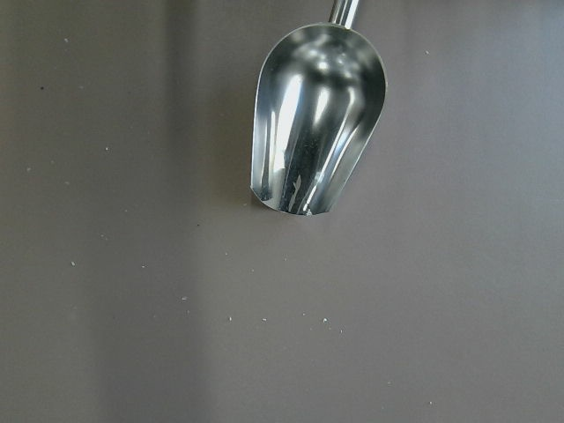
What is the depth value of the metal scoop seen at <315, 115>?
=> ~31.9 centimeters
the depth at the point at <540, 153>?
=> ~35.7 centimeters
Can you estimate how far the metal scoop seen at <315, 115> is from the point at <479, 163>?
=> ~15.4 centimeters
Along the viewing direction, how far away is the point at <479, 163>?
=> ~35.4 centimeters
